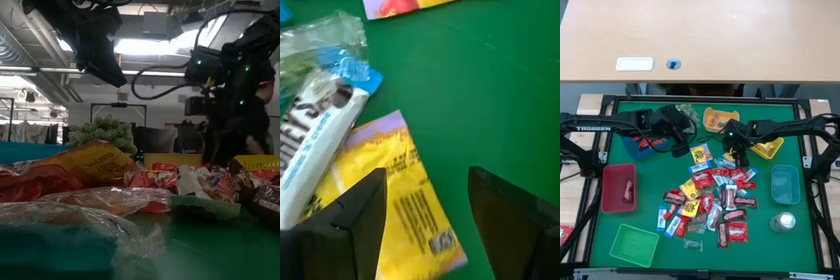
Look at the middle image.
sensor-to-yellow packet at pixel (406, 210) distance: 12 cm
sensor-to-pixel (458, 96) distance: 13 cm
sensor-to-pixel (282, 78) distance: 11 cm
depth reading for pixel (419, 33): 13 cm
